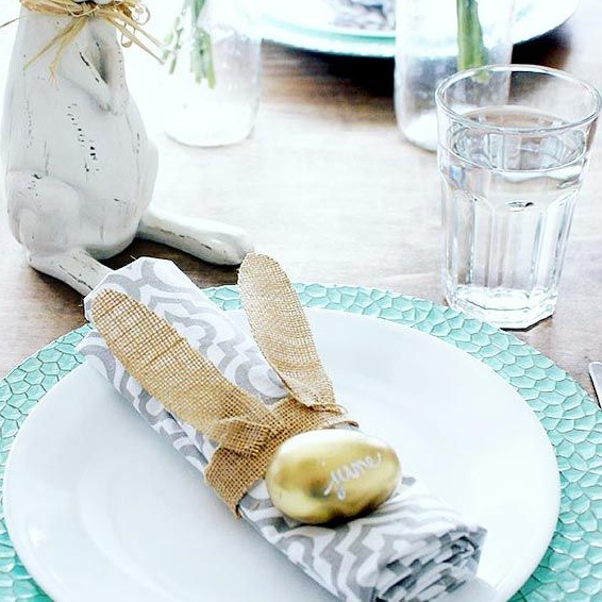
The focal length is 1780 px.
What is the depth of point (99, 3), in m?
1.047
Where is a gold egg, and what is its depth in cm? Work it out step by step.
Pixel: (332, 475)
Endpoints: (267, 483), (399, 467)
Size in the image = √((399 − 267)² + (483 − 467)²) = 133 px
Physical size ≈ 6.3 cm
Distance from the camera = focal length × physical size / size in the image = 1780 × 6.3 / 133 = 84.3 cm
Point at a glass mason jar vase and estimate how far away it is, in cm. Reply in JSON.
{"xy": [448, 20], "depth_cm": 126.0}
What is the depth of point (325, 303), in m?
1.056
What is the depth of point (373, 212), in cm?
118.9
